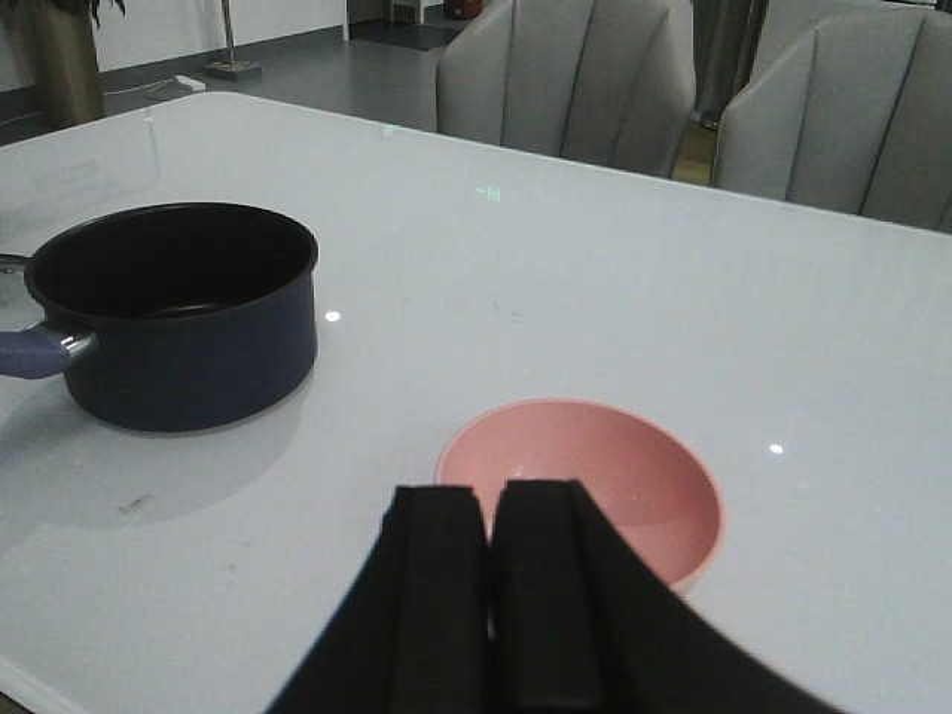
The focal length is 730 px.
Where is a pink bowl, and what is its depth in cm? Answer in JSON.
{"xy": [646, 482], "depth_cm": 39.2}
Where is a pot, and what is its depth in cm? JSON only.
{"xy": [176, 327], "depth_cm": 40.3}
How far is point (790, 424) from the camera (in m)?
0.493
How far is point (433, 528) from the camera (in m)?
0.096
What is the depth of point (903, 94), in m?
1.156
